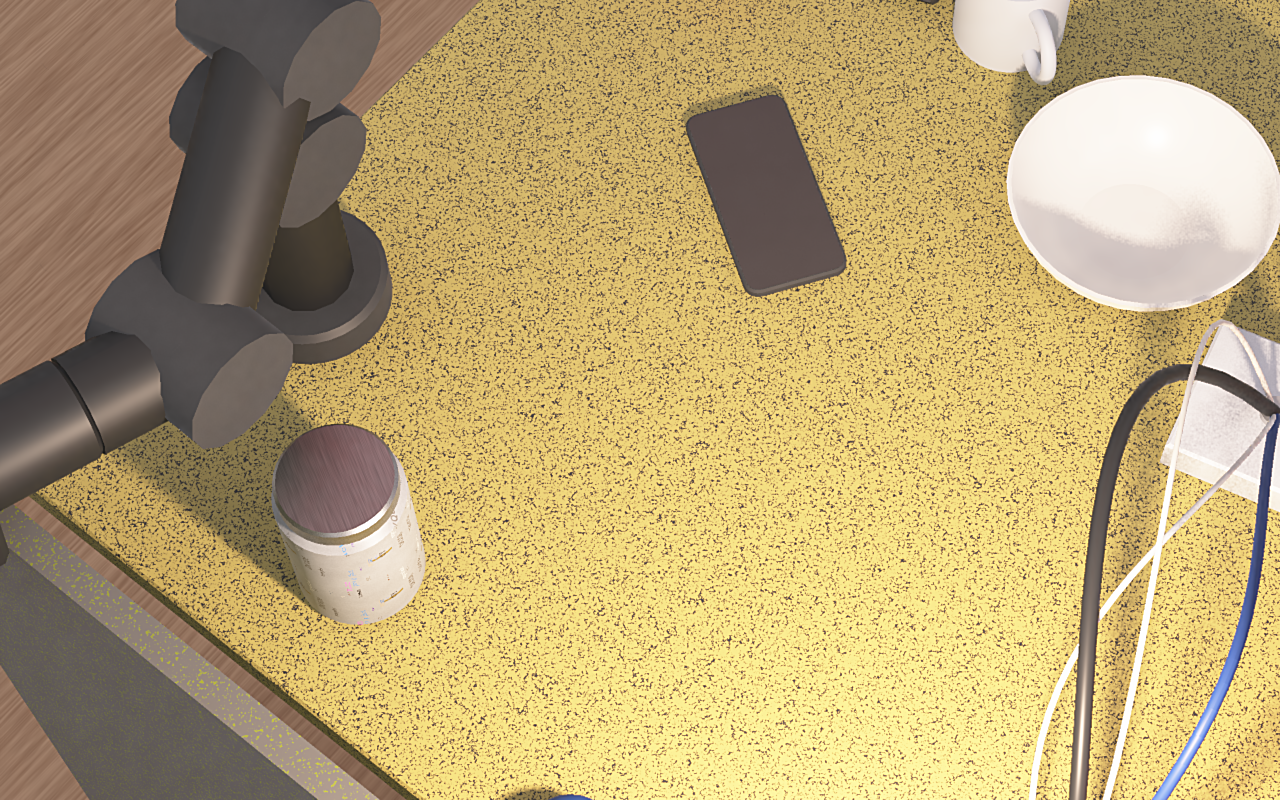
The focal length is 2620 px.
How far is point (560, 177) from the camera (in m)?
1.755
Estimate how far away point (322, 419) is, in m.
1.676
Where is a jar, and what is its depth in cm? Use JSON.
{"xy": [348, 523], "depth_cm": 149.9}
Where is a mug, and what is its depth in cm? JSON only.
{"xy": [1012, 34], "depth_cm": 174.4}
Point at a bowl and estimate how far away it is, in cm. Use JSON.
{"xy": [1144, 192], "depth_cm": 173.1}
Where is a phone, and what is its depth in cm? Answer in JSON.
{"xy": [765, 196], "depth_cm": 173.3}
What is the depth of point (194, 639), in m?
2.540
